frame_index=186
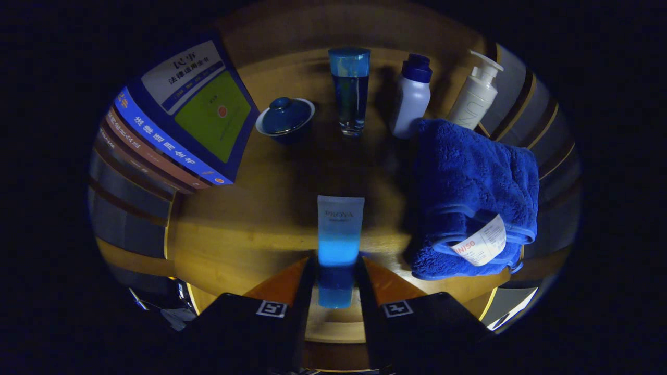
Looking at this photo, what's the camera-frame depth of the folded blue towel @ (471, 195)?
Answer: About 0.098 meters.
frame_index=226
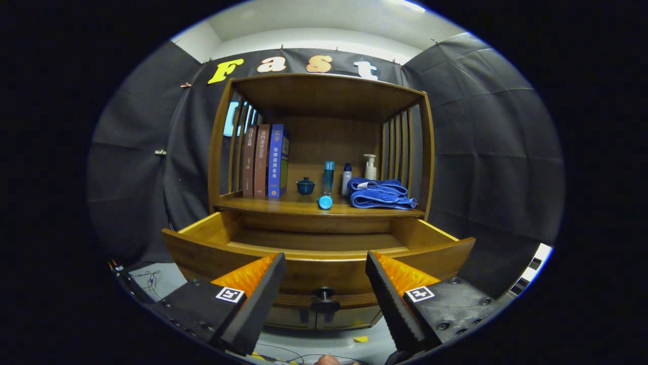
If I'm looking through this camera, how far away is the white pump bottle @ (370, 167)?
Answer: About 0.616 meters.
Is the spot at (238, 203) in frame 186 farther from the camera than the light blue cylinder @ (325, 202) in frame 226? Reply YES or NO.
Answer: NO.
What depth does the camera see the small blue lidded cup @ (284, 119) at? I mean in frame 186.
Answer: About 0.179 meters.
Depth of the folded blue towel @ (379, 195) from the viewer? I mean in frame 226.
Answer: About 0.408 meters.
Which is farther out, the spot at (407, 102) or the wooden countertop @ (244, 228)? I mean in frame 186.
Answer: The wooden countertop @ (244, 228).
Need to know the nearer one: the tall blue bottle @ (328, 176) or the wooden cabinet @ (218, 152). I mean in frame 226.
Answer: The wooden cabinet.
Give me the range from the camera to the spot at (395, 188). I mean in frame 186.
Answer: About 0.186 meters.
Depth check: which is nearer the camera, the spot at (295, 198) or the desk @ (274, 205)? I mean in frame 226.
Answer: The desk @ (274, 205).
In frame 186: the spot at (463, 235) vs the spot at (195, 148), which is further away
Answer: The spot at (195, 148).
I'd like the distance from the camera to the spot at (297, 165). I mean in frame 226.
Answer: About 0.688 meters.
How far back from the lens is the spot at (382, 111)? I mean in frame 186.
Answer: About 0.236 meters.
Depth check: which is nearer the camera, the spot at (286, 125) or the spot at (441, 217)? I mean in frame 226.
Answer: The spot at (286, 125).
